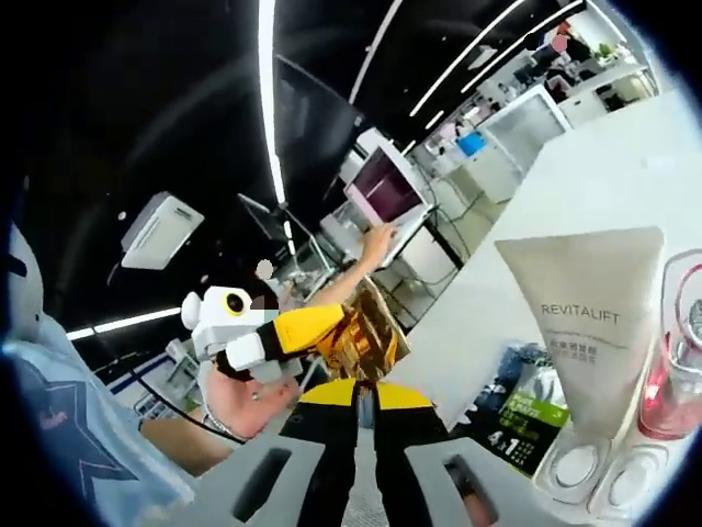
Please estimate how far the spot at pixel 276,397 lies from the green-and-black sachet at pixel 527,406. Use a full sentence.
The vector from the spot at pixel 276,397 to the green-and-black sachet at pixel 527,406 has a length of 9.6 inches.
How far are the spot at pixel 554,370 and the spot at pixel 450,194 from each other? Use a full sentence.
Taking depth into account, the spot at pixel 554,370 and the spot at pixel 450,194 are 136.7 inches apart.
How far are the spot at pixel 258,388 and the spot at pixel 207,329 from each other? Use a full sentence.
The segment joining the spot at pixel 258,388 and the spot at pixel 207,329 has a length of 2.8 inches.
